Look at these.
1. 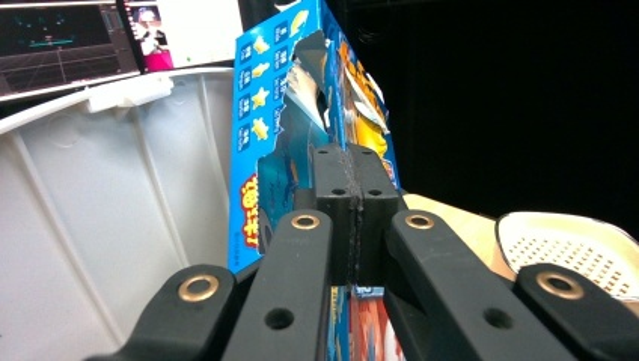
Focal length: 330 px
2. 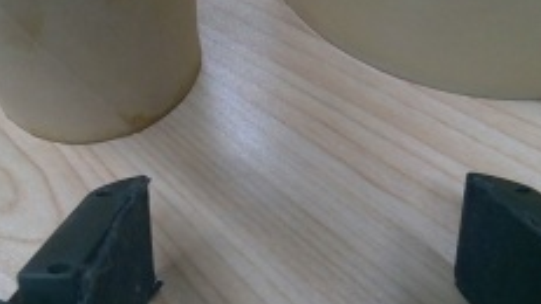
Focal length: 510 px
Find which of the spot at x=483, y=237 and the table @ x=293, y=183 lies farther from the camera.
table @ x=293, y=183

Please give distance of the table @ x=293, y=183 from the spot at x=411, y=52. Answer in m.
0.04

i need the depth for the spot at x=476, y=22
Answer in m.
0.11

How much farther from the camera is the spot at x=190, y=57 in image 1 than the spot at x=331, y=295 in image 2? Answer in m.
1.74

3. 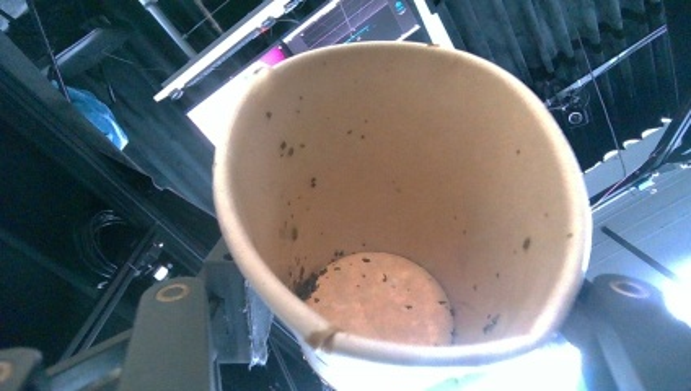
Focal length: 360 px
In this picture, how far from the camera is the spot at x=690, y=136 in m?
1.95

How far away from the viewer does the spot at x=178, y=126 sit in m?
1.97

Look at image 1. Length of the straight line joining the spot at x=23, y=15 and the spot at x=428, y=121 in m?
1.75

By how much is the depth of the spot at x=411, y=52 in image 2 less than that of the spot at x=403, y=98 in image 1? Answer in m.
1.39

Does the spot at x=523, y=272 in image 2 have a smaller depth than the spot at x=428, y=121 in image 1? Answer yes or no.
Yes

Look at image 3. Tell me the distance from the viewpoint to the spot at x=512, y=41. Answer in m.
2.01

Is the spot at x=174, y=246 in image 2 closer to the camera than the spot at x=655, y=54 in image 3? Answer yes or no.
Yes

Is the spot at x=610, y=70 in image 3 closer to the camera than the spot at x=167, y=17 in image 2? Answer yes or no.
No

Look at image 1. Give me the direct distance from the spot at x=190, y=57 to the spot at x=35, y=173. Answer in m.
2.01

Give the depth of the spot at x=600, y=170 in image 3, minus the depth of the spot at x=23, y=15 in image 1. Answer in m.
1.03

